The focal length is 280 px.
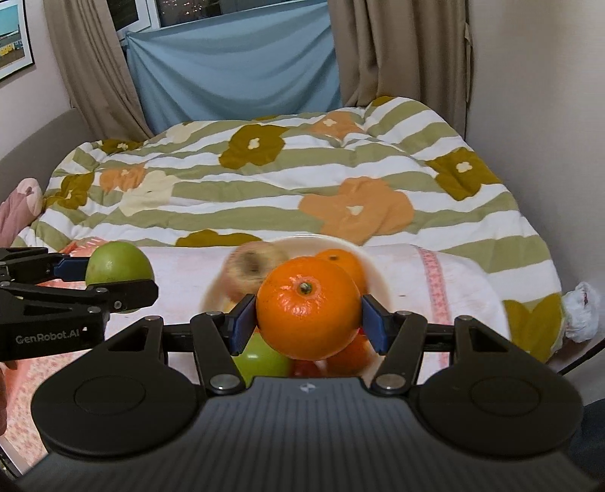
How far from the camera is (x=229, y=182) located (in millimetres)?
832

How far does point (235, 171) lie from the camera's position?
2.878 feet

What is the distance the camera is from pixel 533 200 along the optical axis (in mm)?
744

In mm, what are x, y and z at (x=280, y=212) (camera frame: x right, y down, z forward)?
(-65, -56, 698)

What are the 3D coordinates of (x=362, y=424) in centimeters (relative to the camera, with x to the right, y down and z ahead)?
(1.1, 3.6, 4.4)

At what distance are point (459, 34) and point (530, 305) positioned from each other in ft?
3.702

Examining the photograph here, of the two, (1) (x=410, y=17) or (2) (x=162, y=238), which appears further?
(1) (x=410, y=17)

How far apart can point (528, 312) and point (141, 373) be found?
59.7 centimetres

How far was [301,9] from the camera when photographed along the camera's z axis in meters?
1.033

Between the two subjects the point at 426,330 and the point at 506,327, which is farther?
the point at 506,327

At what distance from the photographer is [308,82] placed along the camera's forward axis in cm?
130.3

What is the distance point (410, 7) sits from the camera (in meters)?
0.807

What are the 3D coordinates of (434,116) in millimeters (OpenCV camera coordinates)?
(466, -429, 887)

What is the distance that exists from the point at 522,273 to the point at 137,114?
1801 mm

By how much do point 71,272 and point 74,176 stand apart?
4.024ft

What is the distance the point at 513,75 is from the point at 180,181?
1243mm

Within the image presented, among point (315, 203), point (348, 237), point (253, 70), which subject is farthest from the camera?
point (253, 70)

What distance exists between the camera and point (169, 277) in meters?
0.350

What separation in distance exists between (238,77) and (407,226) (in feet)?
3.940

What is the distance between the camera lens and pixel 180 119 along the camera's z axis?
143.7 cm

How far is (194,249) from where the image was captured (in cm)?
39.7

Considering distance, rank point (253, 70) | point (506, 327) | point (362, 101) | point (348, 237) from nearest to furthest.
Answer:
1. point (506, 327)
2. point (348, 237)
3. point (362, 101)
4. point (253, 70)

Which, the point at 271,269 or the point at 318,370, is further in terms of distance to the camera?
the point at 271,269
